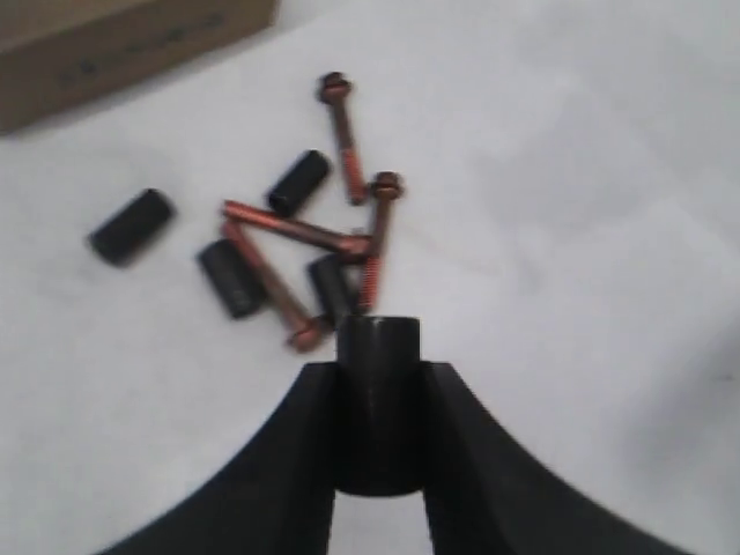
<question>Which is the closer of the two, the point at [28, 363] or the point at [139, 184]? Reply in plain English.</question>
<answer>The point at [28, 363], it seems.</answer>
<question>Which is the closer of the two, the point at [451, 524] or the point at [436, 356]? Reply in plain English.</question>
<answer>The point at [451, 524], it seems.</answer>
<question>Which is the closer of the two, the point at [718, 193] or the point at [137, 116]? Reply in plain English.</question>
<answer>The point at [137, 116], it seems.</answer>
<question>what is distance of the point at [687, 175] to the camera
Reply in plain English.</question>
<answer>About 17.8 inches from the camera.</answer>
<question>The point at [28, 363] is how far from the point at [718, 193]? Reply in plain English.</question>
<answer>18.9 inches or so.</answer>
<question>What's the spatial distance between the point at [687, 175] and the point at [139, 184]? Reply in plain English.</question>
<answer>It comes to 15.8 inches.</answer>
